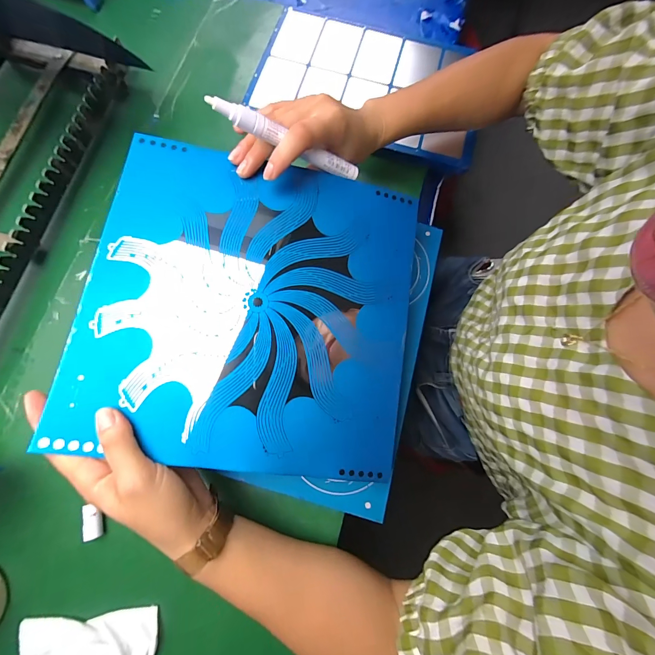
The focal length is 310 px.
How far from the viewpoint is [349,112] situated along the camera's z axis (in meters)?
0.27

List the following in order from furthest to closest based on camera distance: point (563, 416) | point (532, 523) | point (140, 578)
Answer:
1. point (140, 578)
2. point (532, 523)
3. point (563, 416)

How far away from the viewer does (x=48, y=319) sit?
34.2 centimetres

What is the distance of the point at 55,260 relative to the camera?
361 millimetres

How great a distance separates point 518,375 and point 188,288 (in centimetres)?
26.7

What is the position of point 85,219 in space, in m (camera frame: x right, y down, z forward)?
(-0.286, -0.128, 0.370)

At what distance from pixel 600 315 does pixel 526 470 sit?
12.3cm

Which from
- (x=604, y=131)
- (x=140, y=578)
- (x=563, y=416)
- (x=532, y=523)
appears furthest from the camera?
(x=140, y=578)

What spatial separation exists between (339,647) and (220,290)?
11.36 inches

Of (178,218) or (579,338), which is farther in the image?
(178,218)

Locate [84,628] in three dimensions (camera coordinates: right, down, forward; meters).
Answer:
(-0.215, 0.267, 0.277)

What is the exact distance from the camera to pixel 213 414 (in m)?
0.24

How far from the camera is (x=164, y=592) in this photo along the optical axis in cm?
29.2

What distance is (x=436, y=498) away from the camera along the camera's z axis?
619 mm

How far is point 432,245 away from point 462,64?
0.592 feet

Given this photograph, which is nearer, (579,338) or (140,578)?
(579,338)

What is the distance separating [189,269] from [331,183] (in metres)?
0.14

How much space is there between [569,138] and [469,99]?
0.340 ft

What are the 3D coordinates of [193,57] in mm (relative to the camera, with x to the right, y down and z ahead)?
(-188, -380, 441)

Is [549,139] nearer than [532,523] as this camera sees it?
No

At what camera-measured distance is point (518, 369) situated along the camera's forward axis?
0.802 feet

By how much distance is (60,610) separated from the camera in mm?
283

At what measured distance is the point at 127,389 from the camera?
0.756 feet
